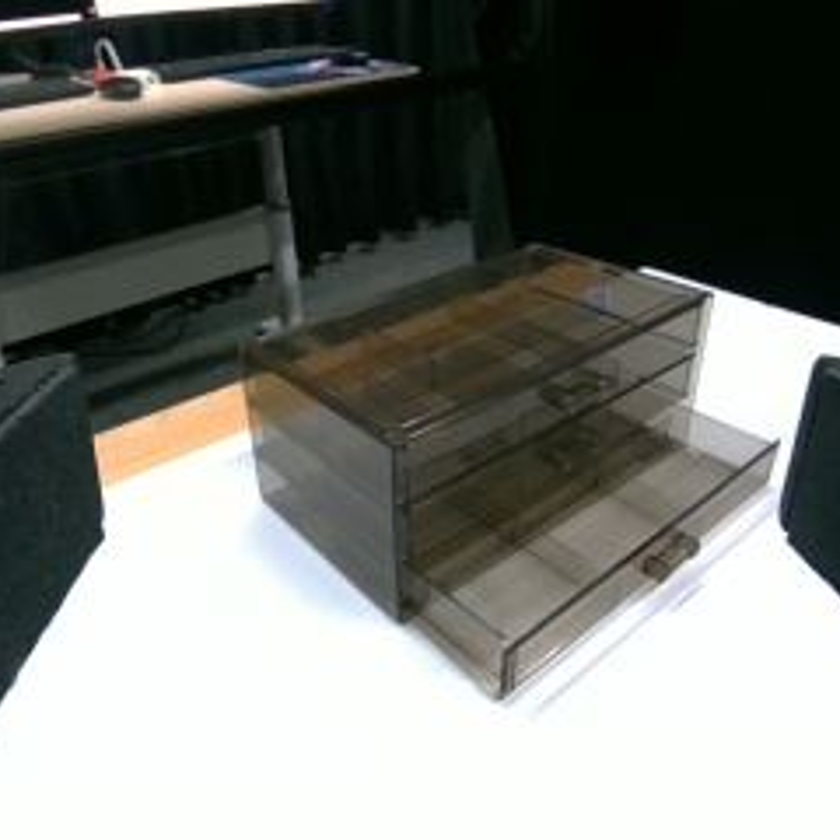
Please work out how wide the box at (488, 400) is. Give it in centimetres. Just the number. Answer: 24.2
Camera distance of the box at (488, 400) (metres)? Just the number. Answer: 0.343
